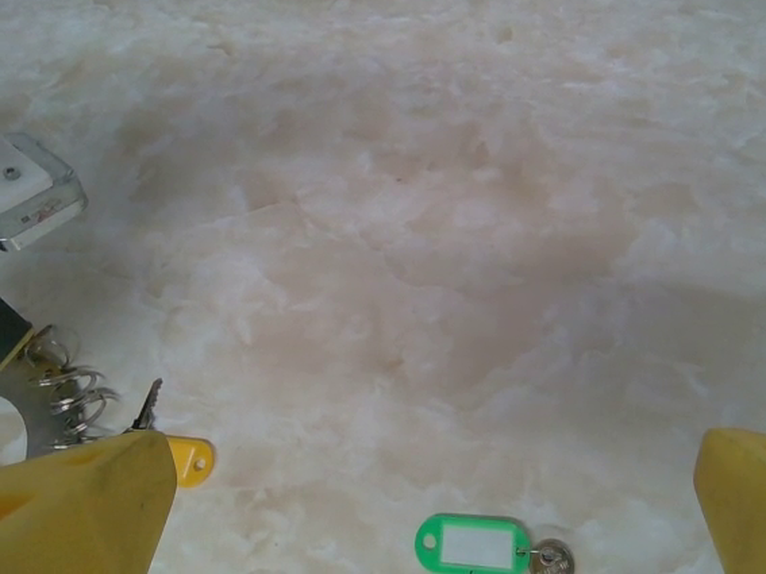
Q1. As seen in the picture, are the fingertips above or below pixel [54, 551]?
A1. In the picture, the fingertips are above pixel [54, 551].

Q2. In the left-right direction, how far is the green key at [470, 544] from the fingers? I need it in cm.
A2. From here, 1.6 cm right.

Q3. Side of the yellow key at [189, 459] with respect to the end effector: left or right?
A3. Hmm, left.

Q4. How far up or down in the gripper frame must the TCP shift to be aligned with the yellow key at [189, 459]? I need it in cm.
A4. 13.0 cm down in the wrist view.

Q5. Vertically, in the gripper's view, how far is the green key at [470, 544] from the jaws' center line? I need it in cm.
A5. Should be 13.7 cm down.

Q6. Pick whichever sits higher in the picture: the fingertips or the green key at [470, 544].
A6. In the picture, the fingertips appear higher than the green key at [470, 544].

